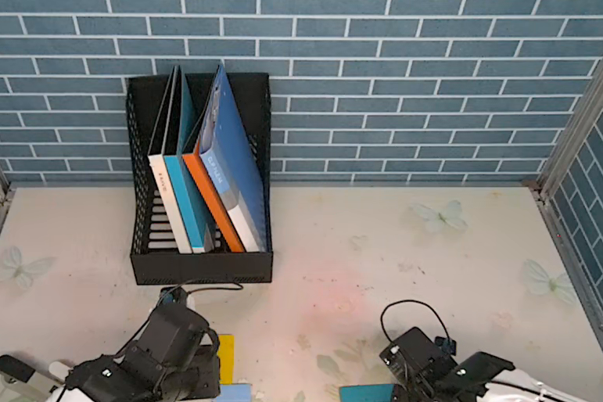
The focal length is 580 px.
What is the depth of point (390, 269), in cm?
110.6
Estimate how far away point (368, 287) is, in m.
1.077
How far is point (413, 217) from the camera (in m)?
1.199
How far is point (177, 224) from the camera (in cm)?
95.5
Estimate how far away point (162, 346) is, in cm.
62.1
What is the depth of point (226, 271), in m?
1.045
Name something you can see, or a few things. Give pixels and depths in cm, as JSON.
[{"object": "white book", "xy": [160, 167], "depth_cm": 86.0}, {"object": "orange book", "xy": [197, 167], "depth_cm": 87.8}, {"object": "black mesh file holder", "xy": [153, 252], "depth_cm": 109.7}, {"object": "blue folder", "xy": [231, 160], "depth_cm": 104.5}, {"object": "teal book", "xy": [187, 188], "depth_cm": 89.8}]
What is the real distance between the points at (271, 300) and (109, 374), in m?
0.498
